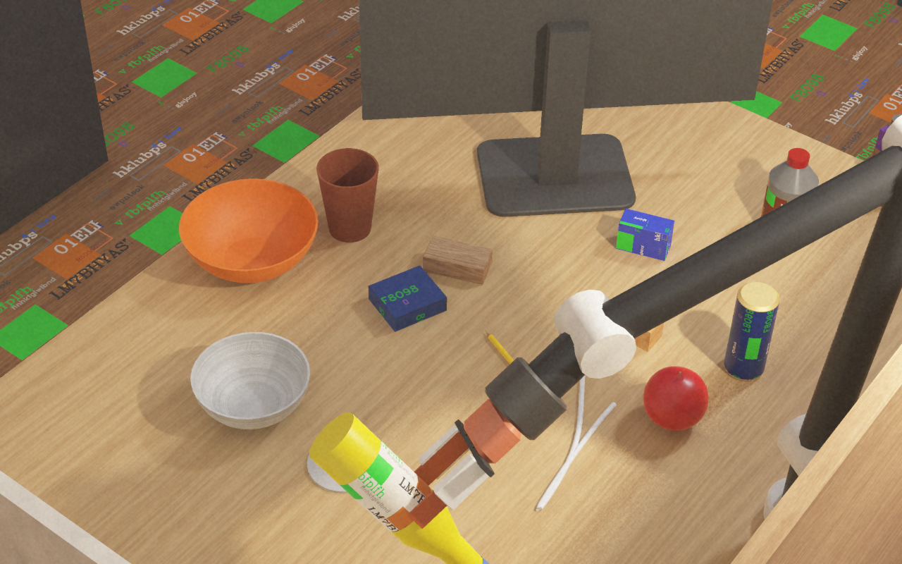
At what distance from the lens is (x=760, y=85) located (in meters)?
3.75

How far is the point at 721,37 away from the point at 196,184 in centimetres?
156.3

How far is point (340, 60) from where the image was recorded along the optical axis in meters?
3.80

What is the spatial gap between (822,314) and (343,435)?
34.22 inches

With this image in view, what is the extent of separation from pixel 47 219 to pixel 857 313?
7.041 ft

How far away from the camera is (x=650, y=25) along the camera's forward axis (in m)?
2.19

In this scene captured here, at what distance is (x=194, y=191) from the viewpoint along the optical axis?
344.7 centimetres

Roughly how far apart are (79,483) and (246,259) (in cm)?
42.9

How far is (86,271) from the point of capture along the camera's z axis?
326.3cm

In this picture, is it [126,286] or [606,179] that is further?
[606,179]

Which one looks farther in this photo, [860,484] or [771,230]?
[771,230]

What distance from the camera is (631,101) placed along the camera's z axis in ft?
7.47

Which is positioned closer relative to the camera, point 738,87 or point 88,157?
point 738,87

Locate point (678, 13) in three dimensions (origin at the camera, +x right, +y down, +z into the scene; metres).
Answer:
(0.311, -0.367, 2.179)

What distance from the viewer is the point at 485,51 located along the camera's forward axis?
2.19 meters

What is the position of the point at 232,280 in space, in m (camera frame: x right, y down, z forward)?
(-0.294, -0.002, 2.147)

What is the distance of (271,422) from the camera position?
1.96 m
